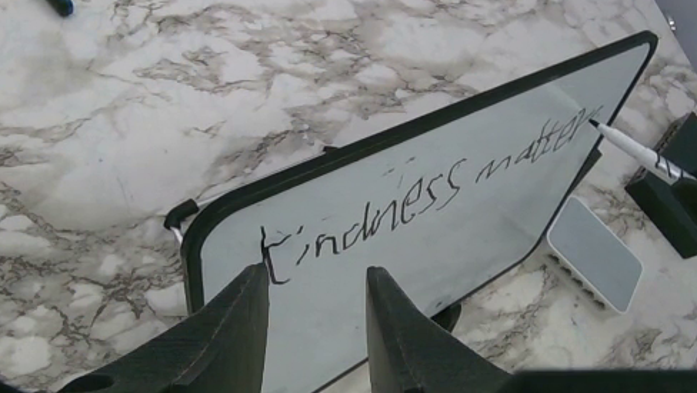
[request] Give the straight-line distance between the marker seen at 653,162 and the tool tip. Report lengths in m.
[reply] Around 0.258 m to the marker seen at 653,162.
[request] What is the Euclidean distance from the gripper fingertips to the whiteboard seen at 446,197, in m?
[reply] roughly 0.147 m
